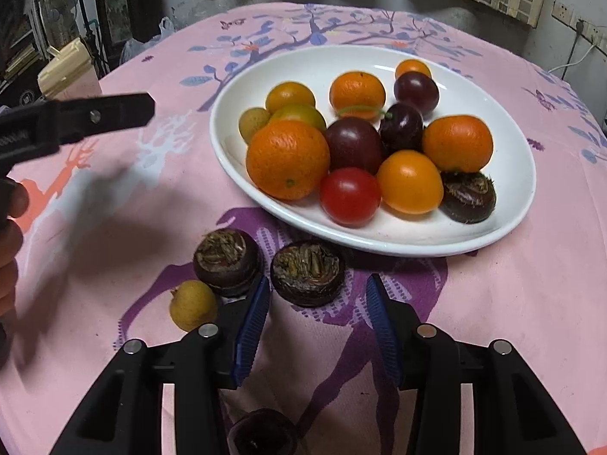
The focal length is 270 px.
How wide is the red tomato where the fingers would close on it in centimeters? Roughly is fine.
3cm
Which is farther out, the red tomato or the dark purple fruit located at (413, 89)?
the dark purple fruit
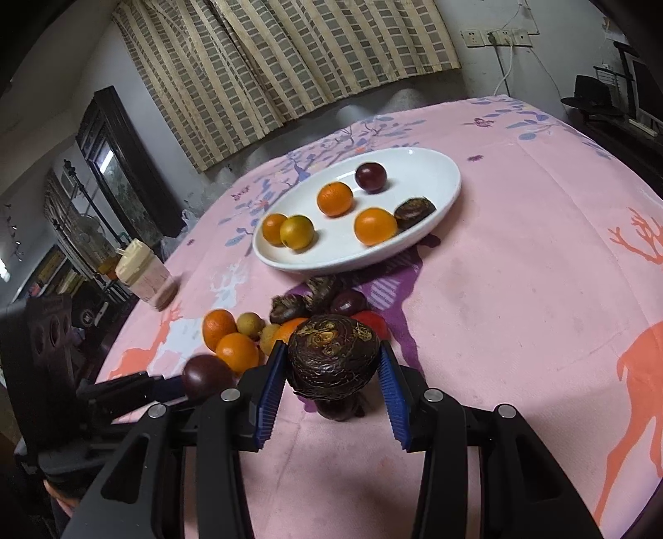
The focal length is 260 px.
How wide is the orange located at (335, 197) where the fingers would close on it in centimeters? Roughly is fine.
4cm
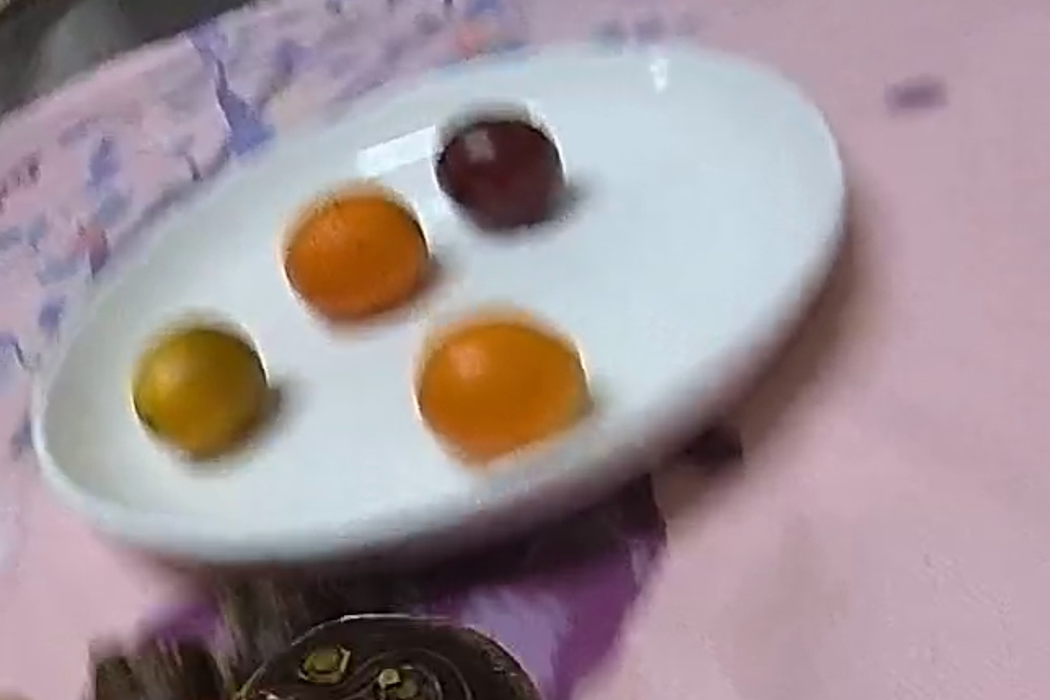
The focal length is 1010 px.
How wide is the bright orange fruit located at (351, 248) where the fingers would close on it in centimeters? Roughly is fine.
4cm
